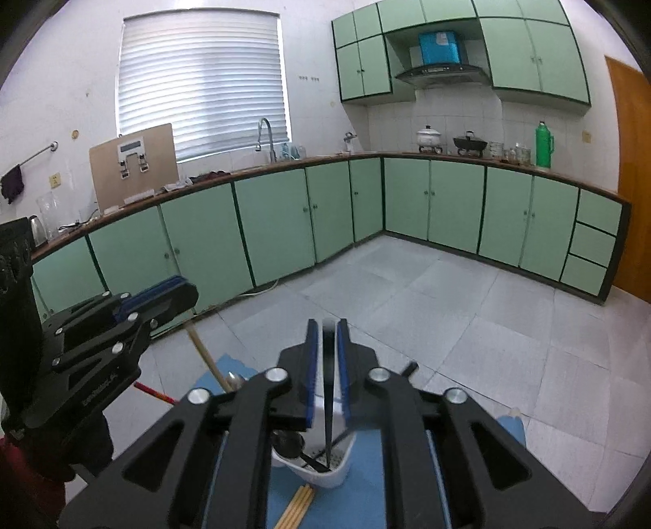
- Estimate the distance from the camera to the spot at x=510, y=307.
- Maybe 3.9 ft.
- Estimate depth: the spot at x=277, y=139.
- It's 6.3 ft away.
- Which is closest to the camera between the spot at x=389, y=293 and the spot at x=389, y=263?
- The spot at x=389, y=293 is in front.
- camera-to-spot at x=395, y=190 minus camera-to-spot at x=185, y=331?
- It's 2.6 ft farther away.
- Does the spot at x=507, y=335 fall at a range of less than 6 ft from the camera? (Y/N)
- Y
